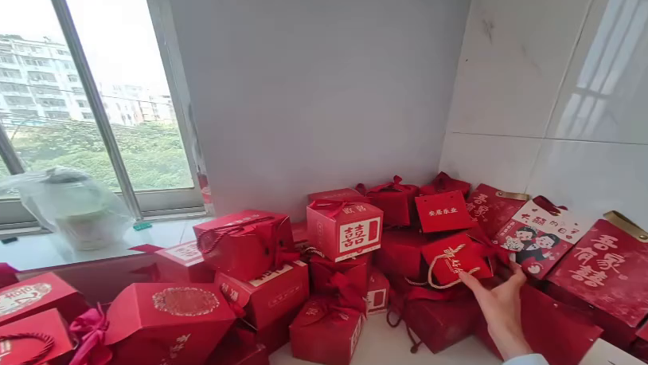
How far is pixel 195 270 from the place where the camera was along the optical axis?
40.5 centimetres

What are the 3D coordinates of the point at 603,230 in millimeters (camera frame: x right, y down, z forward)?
(413, 95, 293)

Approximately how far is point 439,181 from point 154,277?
62.5cm

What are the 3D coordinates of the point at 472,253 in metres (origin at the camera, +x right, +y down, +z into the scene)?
(0.233, 0.150, 0.353)

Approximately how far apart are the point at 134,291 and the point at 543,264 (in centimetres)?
55.2

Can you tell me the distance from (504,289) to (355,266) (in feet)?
0.719

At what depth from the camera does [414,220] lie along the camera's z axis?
1.572ft

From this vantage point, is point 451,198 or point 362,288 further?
point 451,198

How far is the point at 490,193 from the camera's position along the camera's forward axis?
18.42 inches

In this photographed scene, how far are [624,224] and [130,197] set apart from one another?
88.3 centimetres

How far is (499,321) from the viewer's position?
0.268 metres

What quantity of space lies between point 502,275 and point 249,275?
1.308ft

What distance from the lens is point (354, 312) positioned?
374 millimetres

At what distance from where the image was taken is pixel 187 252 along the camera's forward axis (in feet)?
1.461

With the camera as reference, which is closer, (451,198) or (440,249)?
(440,249)

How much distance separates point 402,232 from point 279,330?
0.976 ft

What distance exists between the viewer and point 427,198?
17.93 inches

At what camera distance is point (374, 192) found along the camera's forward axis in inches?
20.62

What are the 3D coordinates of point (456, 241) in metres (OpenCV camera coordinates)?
(0.217, 0.130, 0.377)

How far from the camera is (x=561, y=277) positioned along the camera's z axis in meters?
0.311
